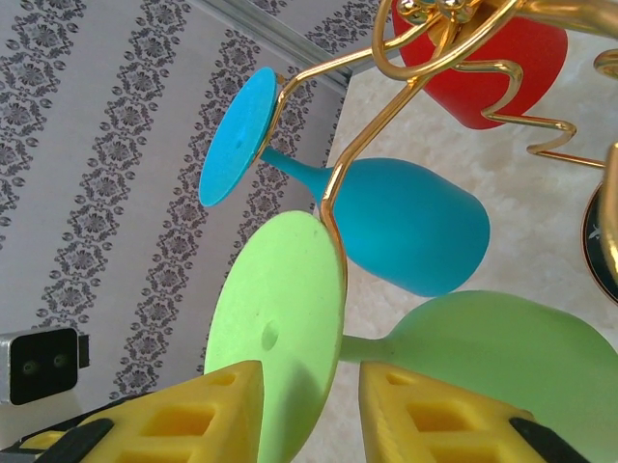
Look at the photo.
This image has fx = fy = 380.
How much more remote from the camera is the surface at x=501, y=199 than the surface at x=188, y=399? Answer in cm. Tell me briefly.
Looks like 33.1 cm.
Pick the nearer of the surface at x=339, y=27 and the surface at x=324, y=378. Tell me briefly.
Pretty sure it's the surface at x=324, y=378.
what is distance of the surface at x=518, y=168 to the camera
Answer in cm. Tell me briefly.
Approximately 39.5 cm.
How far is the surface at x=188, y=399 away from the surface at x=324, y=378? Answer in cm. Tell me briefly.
I'd say 2.8 cm.
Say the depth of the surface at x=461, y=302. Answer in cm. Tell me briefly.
Close to 15.8 cm.
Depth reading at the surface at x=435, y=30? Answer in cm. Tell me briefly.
Its depth is about 12.2 cm.
